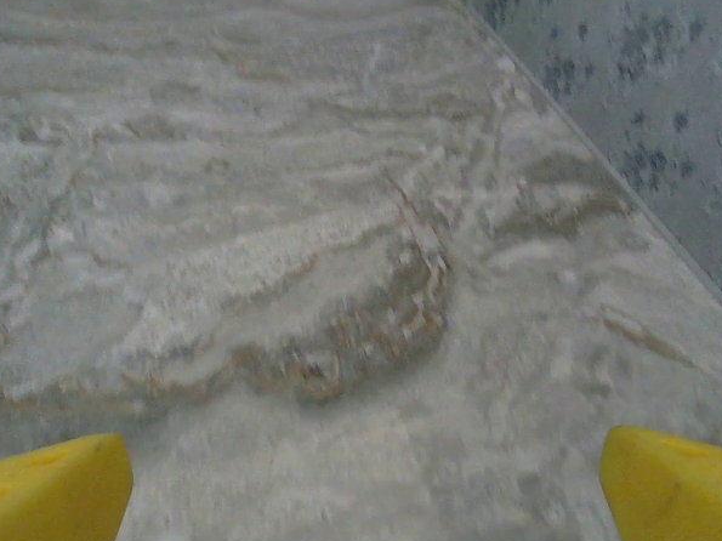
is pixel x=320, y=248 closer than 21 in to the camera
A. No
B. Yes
B.
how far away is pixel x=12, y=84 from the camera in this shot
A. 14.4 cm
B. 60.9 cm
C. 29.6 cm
C.
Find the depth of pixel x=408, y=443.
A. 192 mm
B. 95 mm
A.
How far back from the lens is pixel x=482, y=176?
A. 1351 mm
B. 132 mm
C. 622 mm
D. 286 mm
D.
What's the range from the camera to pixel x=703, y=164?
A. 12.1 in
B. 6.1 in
A.
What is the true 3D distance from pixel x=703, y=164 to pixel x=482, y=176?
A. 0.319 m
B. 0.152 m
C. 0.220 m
B.
